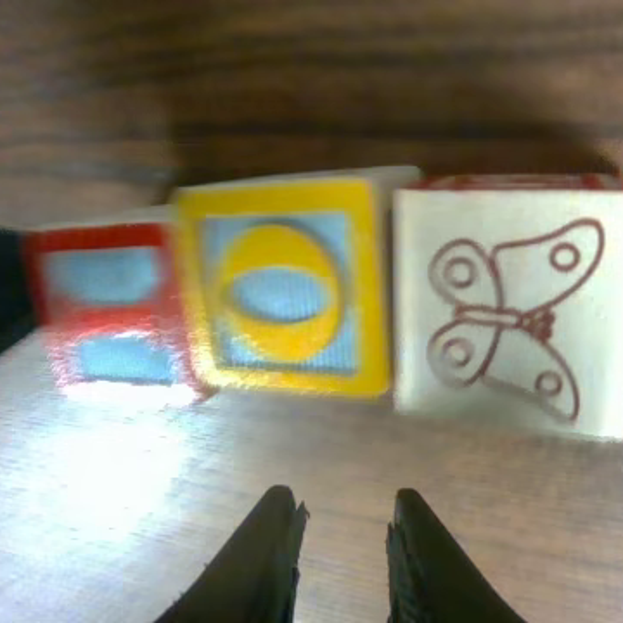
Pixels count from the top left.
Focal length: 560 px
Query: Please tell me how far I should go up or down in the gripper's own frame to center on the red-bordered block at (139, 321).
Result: It's 3.2 centimetres up.
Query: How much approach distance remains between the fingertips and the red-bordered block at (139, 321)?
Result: 0.8 centimetres along the approach axis.
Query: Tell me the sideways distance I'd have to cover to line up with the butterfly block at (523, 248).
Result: It's 2.2 centimetres right.
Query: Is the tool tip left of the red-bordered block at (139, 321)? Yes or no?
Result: No
